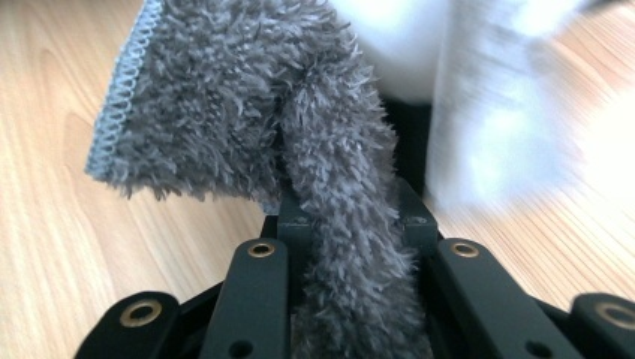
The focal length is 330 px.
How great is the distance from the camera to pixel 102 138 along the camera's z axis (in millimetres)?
80

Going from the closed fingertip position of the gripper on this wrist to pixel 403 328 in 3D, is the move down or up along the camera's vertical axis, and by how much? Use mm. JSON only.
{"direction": "down", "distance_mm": 25}

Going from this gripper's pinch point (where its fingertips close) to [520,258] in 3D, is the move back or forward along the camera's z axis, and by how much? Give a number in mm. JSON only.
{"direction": "forward", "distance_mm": 38}

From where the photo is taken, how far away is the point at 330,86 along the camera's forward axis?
0.267 ft

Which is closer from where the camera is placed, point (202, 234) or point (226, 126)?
point (226, 126)

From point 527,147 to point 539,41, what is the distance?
76 mm

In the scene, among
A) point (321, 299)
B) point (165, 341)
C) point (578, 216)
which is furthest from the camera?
point (578, 216)

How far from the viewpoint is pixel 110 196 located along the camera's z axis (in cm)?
17.1

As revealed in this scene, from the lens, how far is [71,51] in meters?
0.211

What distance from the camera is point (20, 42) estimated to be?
21.6cm

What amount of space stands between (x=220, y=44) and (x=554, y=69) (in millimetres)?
198

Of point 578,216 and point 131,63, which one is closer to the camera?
point 131,63

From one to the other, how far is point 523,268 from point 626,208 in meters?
0.062

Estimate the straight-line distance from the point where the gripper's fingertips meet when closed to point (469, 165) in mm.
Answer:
92

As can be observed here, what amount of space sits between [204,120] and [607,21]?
0.253 m

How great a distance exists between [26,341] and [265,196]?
5.72 inches

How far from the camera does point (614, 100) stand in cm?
18.0

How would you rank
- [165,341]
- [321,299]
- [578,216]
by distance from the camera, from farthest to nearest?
[578,216] > [321,299] > [165,341]

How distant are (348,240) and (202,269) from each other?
10.7 cm

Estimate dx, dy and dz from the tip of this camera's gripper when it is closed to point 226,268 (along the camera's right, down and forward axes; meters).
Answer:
(-0.052, 0.036, 0.042)

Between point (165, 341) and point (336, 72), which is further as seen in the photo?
point (336, 72)

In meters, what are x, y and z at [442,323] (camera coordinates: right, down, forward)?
(0.025, 0.029, 0.065)

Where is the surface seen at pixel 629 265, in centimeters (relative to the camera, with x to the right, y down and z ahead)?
(14.2, 3.9, 14.7)

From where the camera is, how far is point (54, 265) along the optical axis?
6.27 inches

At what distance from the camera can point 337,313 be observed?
69 millimetres

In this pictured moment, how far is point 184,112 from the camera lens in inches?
3.29

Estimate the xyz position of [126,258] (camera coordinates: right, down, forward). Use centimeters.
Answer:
(-9.3, 3.9, 15.9)
